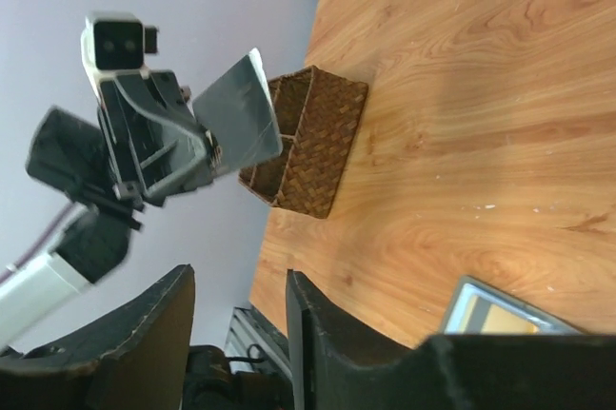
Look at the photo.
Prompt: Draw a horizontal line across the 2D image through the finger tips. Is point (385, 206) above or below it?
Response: above

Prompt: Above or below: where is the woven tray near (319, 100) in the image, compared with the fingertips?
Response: above

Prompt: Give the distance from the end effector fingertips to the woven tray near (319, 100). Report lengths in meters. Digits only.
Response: 0.419

